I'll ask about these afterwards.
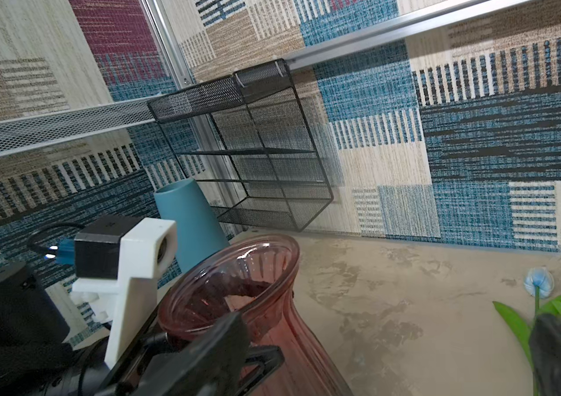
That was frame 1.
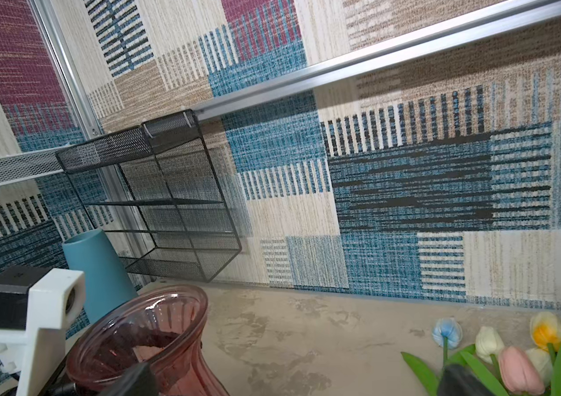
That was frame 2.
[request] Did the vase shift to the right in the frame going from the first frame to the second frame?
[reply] No.
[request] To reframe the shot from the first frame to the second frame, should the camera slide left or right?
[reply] Right.
